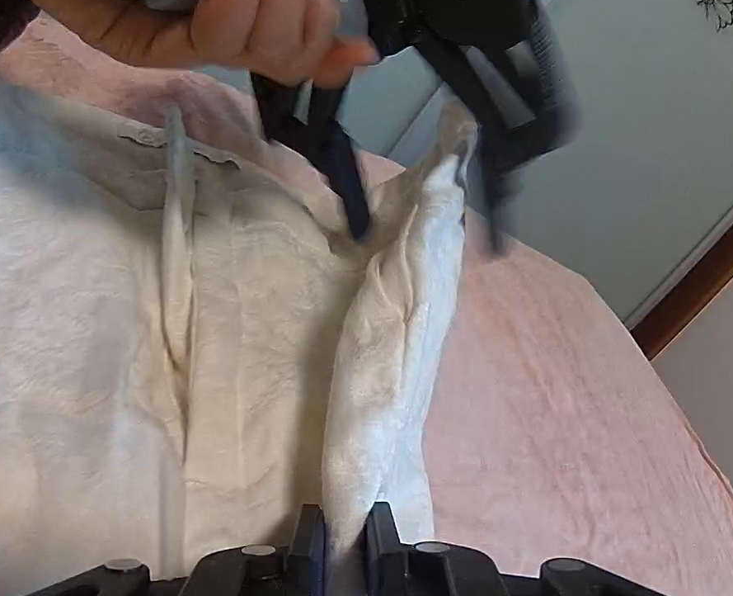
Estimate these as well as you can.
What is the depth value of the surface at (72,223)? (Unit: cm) 24.6 centimeters
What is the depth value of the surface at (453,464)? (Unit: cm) 29.8 centimeters
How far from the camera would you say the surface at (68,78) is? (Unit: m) 0.340 meters
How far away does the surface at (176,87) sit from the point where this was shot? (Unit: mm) 415 millimeters
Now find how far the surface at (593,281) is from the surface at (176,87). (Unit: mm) 1041 millimeters
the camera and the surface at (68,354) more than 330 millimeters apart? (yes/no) No
